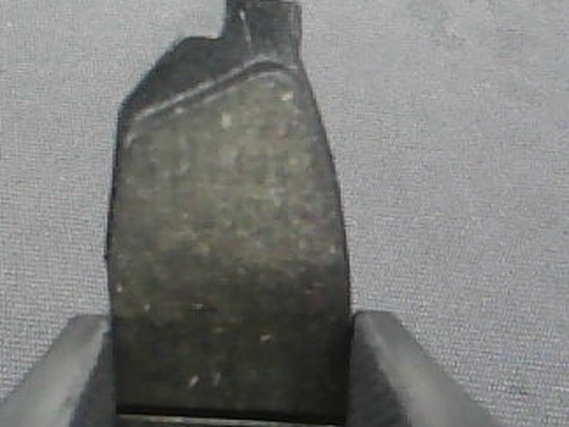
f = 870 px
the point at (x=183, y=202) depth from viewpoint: 12.1 cm.
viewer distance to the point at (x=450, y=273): 35.6 cm.
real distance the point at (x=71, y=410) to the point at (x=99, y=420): 1.6 cm.
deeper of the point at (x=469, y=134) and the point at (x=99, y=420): The point at (x=469, y=134).
